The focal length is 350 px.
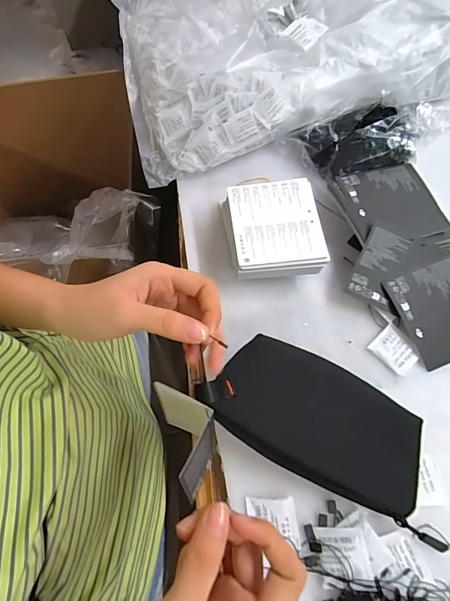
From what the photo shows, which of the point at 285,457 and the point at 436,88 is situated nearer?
the point at 285,457

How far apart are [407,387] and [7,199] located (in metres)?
1.274

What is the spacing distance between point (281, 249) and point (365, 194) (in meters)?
0.137

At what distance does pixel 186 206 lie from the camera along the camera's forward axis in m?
0.454

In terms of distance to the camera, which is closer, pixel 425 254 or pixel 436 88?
pixel 425 254

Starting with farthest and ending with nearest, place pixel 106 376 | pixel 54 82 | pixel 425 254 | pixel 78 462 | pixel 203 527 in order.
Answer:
pixel 54 82, pixel 425 254, pixel 106 376, pixel 78 462, pixel 203 527

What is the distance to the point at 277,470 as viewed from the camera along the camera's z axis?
0.359m

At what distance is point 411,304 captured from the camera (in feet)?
1.318

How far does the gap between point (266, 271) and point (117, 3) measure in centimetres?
50.4

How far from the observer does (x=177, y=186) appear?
458 millimetres

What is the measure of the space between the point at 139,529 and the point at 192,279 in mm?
277

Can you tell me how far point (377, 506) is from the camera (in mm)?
332

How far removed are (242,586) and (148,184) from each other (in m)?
0.412

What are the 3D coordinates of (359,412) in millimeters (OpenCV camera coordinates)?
(113, 95, 340)

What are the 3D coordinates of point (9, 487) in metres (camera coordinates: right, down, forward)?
(-0.159, 0.134, 0.245)

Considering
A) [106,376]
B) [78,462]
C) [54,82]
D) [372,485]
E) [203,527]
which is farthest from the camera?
[54,82]

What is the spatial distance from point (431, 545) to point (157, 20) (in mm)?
686

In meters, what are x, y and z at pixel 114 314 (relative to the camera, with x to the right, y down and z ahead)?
(-0.078, 0.008, 0.230)

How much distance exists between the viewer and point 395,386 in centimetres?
39.0

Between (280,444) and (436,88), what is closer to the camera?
(280,444)

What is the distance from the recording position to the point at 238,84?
431 mm

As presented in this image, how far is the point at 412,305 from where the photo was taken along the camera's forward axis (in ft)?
1.319

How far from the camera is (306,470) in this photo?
31.7 cm
